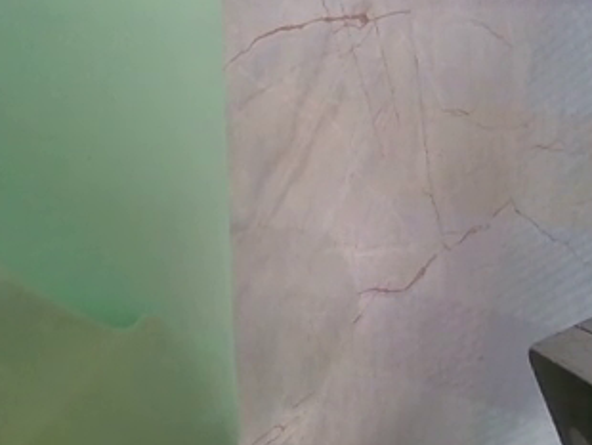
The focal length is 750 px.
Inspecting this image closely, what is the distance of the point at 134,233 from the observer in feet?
0.261

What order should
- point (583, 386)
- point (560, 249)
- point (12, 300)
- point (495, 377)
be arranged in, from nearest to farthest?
point (12, 300) → point (583, 386) → point (495, 377) → point (560, 249)

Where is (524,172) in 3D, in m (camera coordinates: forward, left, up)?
(0.186, -0.055, 0.012)

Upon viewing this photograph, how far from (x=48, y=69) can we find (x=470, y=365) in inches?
5.46

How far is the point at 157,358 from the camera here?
8.4cm

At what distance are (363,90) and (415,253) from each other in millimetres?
39

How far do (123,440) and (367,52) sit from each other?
0.223ft

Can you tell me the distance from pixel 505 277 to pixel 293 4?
0.112 meters

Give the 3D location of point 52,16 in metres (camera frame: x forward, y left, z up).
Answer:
(0.069, 0.022, 0.019)

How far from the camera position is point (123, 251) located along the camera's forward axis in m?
0.078

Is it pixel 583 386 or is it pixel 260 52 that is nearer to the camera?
pixel 260 52

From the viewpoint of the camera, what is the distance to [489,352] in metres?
0.191

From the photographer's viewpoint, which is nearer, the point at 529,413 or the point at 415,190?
the point at 415,190

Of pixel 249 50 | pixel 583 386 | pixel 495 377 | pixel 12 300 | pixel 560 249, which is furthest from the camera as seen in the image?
pixel 560 249

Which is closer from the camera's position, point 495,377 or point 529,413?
point 495,377

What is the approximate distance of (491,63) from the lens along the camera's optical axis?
0.157 meters

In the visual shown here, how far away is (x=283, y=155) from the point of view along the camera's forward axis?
4.05 inches

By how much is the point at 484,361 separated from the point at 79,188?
0.140 m

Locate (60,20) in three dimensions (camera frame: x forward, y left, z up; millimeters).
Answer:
(70, 22, 19)

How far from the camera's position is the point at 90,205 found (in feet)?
0.245

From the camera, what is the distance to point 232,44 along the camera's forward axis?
90 millimetres

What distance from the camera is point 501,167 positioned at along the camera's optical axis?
0.568 feet

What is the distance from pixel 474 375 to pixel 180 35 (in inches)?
5.16
